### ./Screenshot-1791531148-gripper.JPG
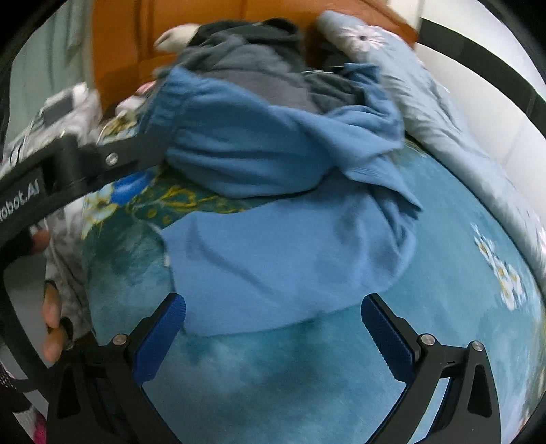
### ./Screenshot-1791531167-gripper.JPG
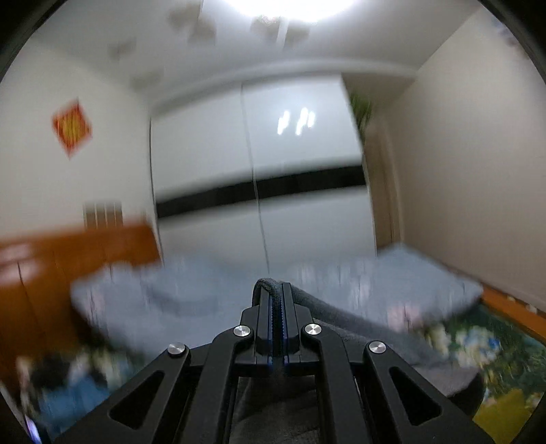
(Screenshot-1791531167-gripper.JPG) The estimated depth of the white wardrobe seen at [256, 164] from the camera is 169.8 cm.
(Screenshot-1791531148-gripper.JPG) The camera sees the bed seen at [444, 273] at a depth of 18.0 cm.
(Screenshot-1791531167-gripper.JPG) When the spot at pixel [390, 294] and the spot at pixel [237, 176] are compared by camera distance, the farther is the spot at pixel [237, 176].
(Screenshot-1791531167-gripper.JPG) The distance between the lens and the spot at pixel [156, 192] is 181.3 cm.
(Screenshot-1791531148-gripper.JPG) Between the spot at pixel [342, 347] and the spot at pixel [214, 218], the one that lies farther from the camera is the spot at pixel [214, 218].
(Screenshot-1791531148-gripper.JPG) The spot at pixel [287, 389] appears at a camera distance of 10.6 cm.
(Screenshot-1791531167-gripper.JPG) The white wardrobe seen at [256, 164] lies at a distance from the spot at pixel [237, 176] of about 19.1 cm.
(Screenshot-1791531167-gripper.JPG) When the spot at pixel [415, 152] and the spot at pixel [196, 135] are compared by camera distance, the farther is the spot at pixel [415, 152].
